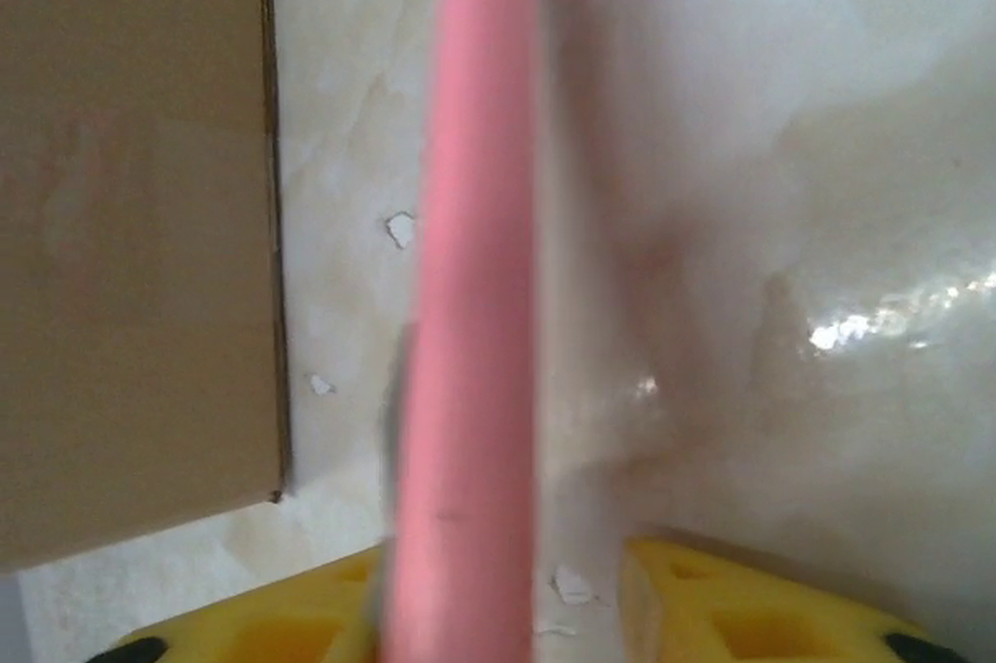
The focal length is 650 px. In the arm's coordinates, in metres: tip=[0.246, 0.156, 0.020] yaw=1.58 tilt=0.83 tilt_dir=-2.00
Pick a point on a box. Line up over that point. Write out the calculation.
Box: at (143, 386)
Going straight down, the gripper lands at: (588, 540)
Gap right in the picture ≈ -0.098 m
Gap up in the picture ≈ 0.016 m
Picture right, in the arm's axes = (cos(yaw), sin(yaw)) = (cos(1.58), sin(1.58)) = (-0.009, 1.000)
Picture up, in the arm's axes = (-sin(yaw), cos(yaw)) = (-1.000, -0.009)
Move = gap right * picture right + gap up * picture up = -0.098 * (-0.009, 1.000) + 0.016 * (-1.000, -0.009) = (-0.015, -0.098) m
Goal = tip + move = (0.246, 0.156) + (-0.015, -0.098) = (0.231, 0.058) m
Distance to move = sqrt((-0.015)^2 + (-0.098)^2) = 0.099 m
Lined up before the move (within 0.02 m)? 0.099 >= 0.02, so no
